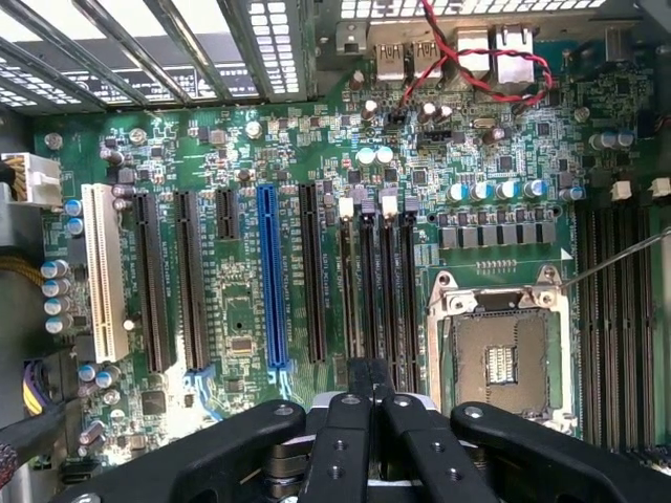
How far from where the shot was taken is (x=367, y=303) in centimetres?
21.2

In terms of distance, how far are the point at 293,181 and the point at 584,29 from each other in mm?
155

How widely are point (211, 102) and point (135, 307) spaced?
4.39 inches

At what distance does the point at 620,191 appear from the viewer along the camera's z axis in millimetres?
198

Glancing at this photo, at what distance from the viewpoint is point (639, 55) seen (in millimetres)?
214

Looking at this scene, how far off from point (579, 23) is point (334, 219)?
0.143 m

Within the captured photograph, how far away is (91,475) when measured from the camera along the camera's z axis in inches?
8.12

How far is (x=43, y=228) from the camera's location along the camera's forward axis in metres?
0.207

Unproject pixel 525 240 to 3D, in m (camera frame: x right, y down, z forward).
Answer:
(0.098, -0.008, 0.210)

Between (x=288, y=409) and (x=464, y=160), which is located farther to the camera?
(x=464, y=160)

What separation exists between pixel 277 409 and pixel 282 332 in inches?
4.07

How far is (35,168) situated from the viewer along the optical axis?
0.188 m

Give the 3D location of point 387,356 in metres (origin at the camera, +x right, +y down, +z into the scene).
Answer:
(0.027, 0.052, 0.213)

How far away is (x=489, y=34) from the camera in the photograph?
0.185m

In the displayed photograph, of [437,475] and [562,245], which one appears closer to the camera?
[437,475]

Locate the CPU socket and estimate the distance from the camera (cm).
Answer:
[501,356], 21.6 cm

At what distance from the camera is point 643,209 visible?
0.695ft

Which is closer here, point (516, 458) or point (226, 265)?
point (516, 458)
